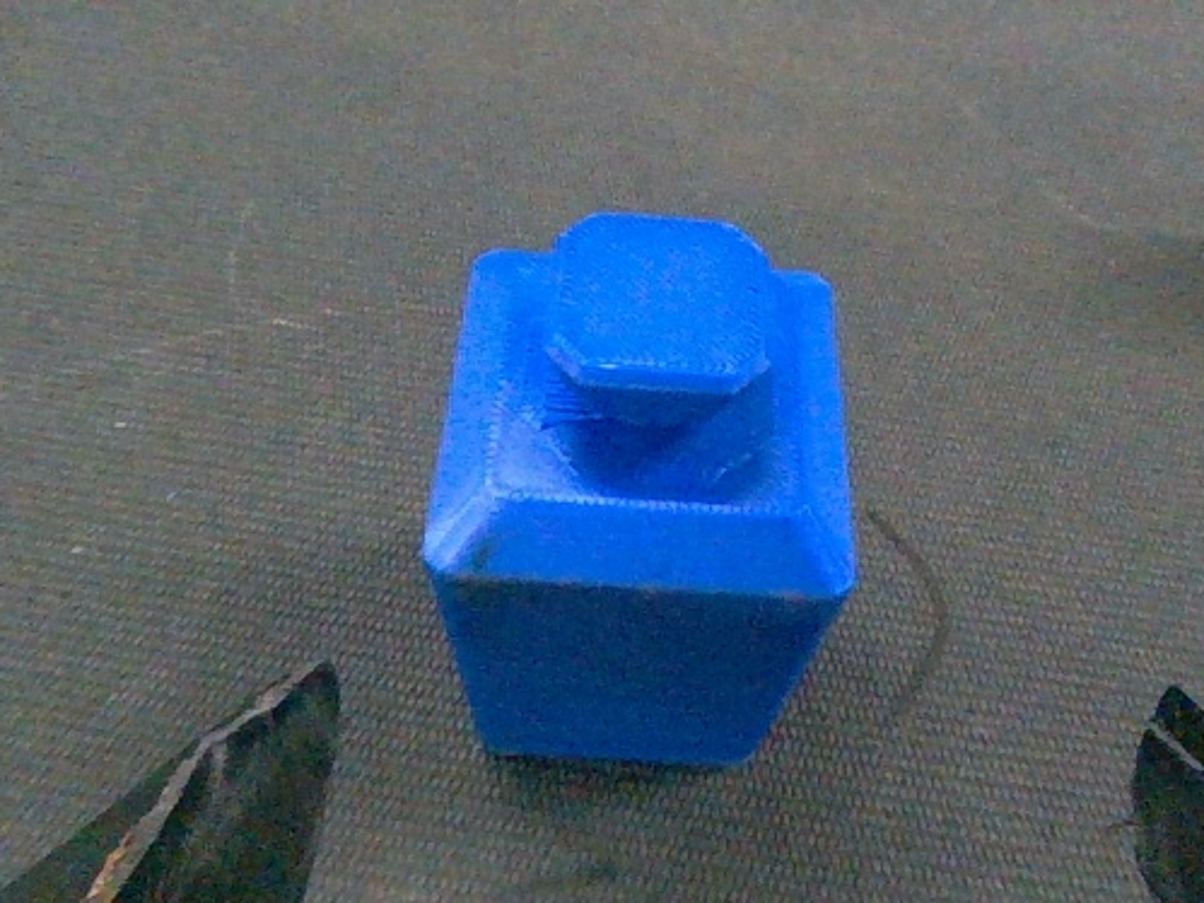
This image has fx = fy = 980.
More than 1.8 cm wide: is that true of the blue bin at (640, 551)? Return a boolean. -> True
